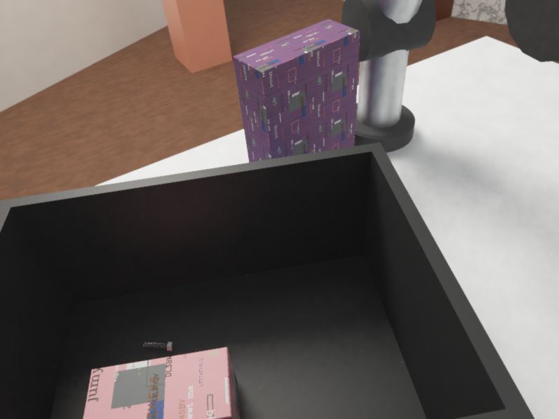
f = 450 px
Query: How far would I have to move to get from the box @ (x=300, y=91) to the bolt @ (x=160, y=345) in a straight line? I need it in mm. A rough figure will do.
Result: 357 mm
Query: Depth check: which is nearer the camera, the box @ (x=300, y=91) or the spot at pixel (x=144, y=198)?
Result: The spot at pixel (x=144, y=198)
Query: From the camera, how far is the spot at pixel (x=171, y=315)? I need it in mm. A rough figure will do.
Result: 539 mm
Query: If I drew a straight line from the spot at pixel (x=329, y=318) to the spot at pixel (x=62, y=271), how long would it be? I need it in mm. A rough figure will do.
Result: 316 mm
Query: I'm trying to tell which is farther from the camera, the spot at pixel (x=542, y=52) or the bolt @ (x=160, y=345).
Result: The bolt @ (x=160, y=345)
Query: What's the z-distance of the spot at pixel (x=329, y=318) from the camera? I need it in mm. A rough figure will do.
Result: 521 mm
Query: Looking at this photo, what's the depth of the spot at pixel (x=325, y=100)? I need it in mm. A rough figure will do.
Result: 626 mm
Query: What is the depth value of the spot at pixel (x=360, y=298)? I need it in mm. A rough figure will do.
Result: 537 mm
